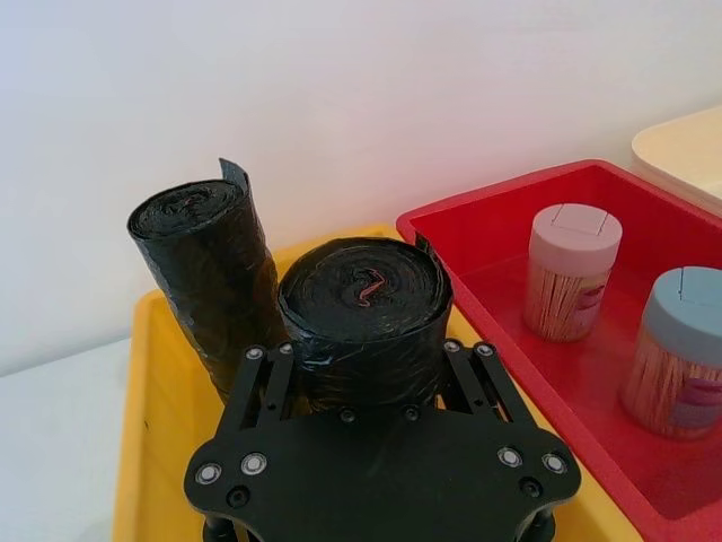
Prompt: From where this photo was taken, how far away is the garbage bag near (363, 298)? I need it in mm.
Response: Roughly 127 mm.

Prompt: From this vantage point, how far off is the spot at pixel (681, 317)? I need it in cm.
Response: 20.4 cm from the camera.

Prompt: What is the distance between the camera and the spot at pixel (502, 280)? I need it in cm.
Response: It's about 37.0 cm away.

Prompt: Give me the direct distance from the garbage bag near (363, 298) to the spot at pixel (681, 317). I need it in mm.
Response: ~167 mm

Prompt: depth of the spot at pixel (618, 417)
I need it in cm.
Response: Roughly 26.7 cm from the viewpoint.

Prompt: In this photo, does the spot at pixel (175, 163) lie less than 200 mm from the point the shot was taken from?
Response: Nope.

